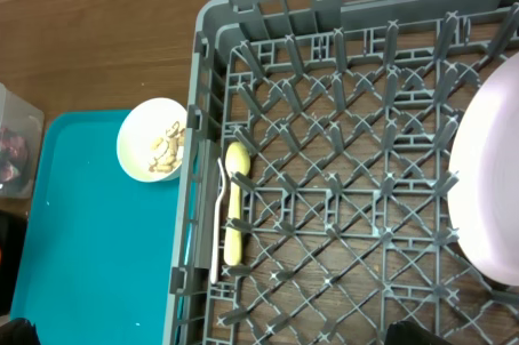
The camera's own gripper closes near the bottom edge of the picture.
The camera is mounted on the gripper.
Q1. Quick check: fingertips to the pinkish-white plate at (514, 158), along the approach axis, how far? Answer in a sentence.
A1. The forward distance from the fingertips along the approach axis to the pinkish-white plate at (514, 158) is 225 mm.

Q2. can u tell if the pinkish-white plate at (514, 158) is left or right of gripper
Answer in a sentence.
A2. For alignment with the pinkish-white plate at (514, 158), the direction of travel is right.

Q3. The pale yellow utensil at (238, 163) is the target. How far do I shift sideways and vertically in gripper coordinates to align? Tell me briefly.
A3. You'd move 32 mm right and 77 mm down.

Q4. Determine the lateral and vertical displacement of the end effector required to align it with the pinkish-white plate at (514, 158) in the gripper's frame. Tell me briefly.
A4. Shift 253 mm right and 21 mm down.

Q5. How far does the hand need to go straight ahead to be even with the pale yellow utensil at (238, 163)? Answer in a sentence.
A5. Along the tool axis, the pale yellow utensil at (238, 163) sits beyond the tool tip by 373 mm.

